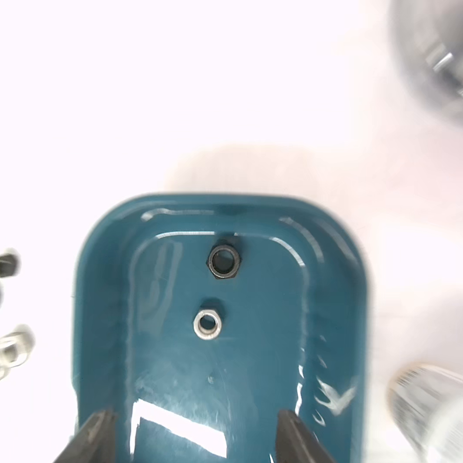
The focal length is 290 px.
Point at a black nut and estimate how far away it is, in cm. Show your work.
Location: (224, 257)
Edges: (219, 279), (227, 245)
Apparent size = √((227 − 219)² + (279 − 245)²) = 35 px
Real size ≈ 2.4 cm
Depth = focal length × real size ÷ apparent size = 290 × 2.4 ÷ 35 = 19.9 cm
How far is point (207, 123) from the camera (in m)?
0.226
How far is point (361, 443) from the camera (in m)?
0.161
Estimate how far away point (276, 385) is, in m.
0.221
